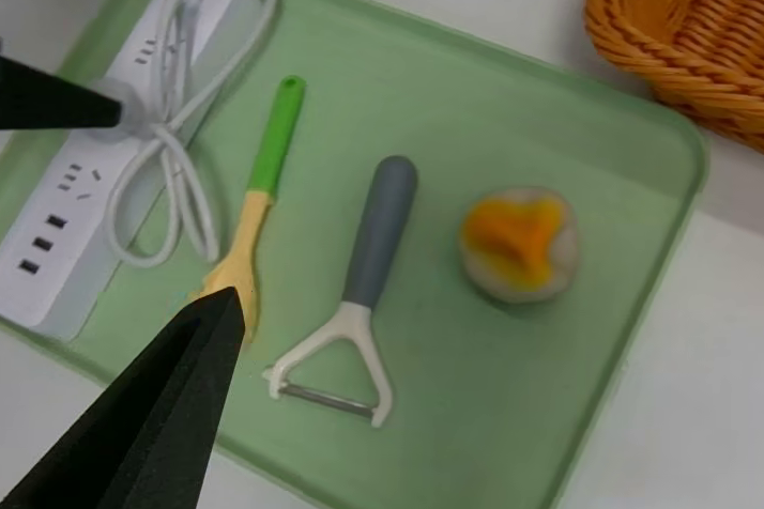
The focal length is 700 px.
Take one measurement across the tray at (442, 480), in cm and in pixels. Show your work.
Actual size ≈ 27.2 cm
Opposite edges: (298, 492), (500, 49)
Size in pixels = √((500 - 298)² + (492 - 49)²) = 487 px
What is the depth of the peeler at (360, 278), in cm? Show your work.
Actual size ≈ 13.7 cm
Opposite edges: (324, 405), (396, 156)
Size in pixels = √((396 - 324)² + (405 - 156)²) = 259 px
Distance from the camera = focal length × actual size / size in pixels = 700 × 13.7 / 259 = 37.0 cm
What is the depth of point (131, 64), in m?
0.397
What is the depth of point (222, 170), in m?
0.408
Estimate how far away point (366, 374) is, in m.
0.365
